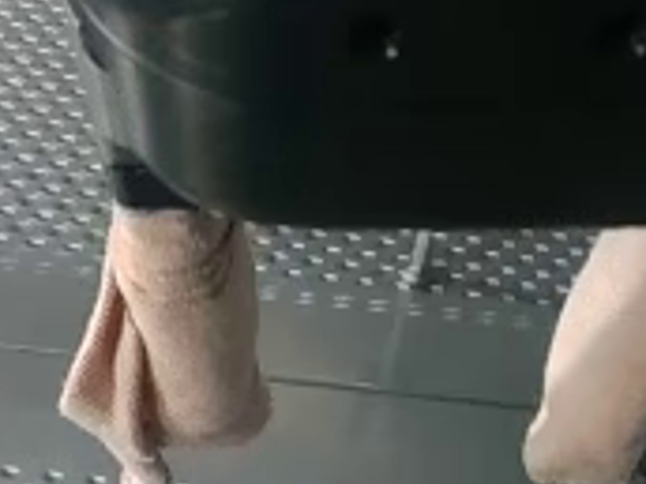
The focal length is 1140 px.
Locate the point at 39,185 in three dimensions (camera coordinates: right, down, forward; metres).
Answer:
(-0.159, -0.031, 0.648)

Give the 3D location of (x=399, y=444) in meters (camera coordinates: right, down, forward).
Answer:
(0.038, 0.101, 0.560)

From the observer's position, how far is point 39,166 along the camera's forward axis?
0.657m

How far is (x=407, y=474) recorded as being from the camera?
0.548 metres

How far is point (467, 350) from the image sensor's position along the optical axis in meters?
0.601

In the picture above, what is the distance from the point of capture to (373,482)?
1.787ft

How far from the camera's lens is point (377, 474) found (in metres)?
0.547

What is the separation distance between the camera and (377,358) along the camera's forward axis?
1.945 ft

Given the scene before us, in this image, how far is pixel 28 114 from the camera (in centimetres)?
68.3

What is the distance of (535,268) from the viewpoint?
64.4cm

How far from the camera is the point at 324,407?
0.570m

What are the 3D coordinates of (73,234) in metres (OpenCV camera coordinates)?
(-0.136, -0.004, 0.627)
